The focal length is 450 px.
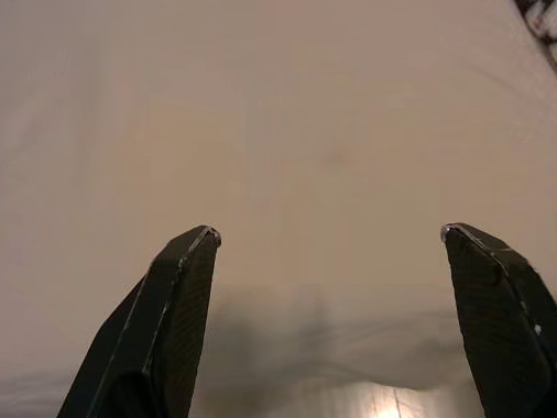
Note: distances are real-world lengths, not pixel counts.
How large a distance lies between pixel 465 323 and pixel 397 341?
287 mm

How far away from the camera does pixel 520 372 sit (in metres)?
0.073

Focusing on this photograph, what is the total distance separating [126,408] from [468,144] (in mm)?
392

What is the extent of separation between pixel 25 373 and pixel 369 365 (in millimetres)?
288

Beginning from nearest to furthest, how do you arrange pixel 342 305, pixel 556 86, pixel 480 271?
pixel 480 271, pixel 342 305, pixel 556 86

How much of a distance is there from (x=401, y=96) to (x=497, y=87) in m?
0.097

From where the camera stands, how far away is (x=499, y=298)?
0.081 metres

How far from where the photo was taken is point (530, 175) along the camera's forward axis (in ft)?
1.253

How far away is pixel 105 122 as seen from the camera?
17.87 inches

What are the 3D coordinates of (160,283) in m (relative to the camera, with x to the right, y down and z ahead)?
(-0.021, 0.013, 0.082)

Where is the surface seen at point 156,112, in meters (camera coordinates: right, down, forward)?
(-0.121, -0.096, 0.447)

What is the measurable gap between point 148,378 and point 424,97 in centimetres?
41.0

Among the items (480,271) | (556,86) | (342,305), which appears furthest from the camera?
(556,86)

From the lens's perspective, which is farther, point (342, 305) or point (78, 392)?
point (342, 305)

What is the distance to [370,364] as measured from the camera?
14.83 inches

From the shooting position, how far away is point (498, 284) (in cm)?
8.2

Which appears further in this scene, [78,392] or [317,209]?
[317,209]

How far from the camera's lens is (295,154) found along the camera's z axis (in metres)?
0.403

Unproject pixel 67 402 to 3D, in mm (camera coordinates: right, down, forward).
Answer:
(-30, 28, 66)

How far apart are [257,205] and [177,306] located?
307mm

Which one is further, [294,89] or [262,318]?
[294,89]

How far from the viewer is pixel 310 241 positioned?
371mm

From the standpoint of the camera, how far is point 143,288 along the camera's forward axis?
0.268 ft
